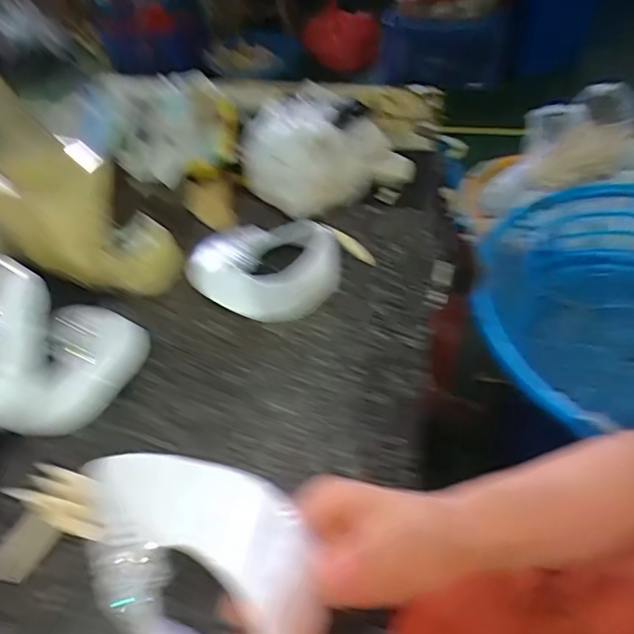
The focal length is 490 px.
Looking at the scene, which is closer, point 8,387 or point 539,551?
point 539,551

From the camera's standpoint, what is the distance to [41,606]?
0.34 m

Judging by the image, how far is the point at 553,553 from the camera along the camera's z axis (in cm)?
30.6

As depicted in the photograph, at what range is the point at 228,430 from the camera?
42.5 centimetres

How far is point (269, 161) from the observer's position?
0.61 m

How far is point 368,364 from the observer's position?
0.46m

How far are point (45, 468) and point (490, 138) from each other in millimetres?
1617

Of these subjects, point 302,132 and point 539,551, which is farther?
point 302,132

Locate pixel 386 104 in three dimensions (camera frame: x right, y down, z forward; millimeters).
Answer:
(97, -298, 679)

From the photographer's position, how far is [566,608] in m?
0.40

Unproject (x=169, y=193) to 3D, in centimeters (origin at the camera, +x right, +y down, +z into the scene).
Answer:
(-18.8, -15.8, 61.9)

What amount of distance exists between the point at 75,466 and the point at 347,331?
0.27 m

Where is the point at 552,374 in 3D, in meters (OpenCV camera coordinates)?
(0.356, 0.087, 0.734)

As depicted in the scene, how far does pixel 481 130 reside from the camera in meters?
1.67

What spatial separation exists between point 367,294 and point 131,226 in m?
0.27

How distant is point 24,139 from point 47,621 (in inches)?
16.97

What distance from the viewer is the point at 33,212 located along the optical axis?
0.50 metres

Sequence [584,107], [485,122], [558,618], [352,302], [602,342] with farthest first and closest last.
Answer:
[485,122] → [584,107] → [602,342] → [352,302] → [558,618]

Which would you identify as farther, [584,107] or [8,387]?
[584,107]

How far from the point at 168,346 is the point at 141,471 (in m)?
0.25

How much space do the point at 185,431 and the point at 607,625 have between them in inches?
14.30

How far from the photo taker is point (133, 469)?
25.1 cm

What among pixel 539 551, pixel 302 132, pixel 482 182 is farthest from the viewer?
pixel 482 182
